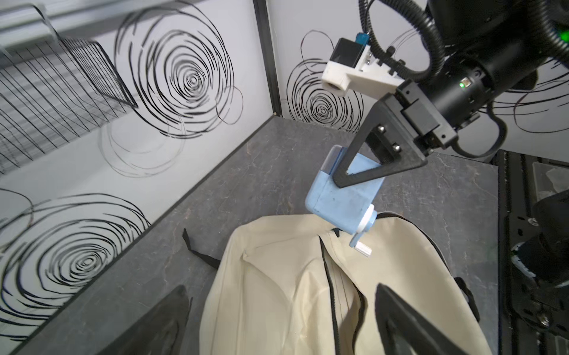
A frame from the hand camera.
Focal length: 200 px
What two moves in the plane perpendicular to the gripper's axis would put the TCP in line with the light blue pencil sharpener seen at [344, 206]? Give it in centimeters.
6.6cm to the right, 3.2cm down
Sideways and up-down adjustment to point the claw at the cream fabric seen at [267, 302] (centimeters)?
2.3cm to the left, 20.7cm down
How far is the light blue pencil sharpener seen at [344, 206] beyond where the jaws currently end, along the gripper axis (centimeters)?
11.5cm
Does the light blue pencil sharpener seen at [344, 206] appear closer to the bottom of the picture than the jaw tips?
no
